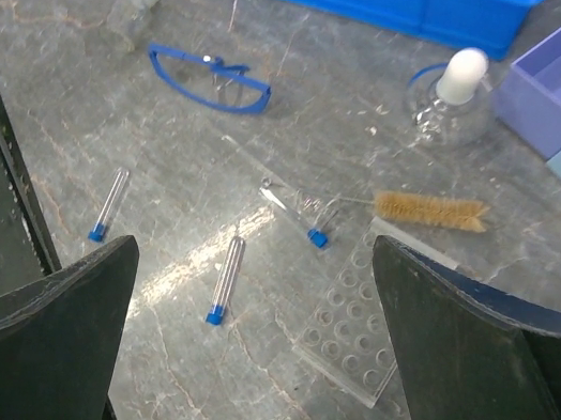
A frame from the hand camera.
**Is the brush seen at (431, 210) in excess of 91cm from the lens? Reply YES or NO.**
NO

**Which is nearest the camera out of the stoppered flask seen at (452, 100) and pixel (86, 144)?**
It's the stoppered flask seen at (452, 100).

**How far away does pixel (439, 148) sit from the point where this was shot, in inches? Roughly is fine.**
Approximately 16in.

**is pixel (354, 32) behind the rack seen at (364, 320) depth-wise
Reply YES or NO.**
YES

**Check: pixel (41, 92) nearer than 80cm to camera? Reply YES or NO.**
YES

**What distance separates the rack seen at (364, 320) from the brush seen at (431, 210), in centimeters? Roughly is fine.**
About 11cm, straight-line.

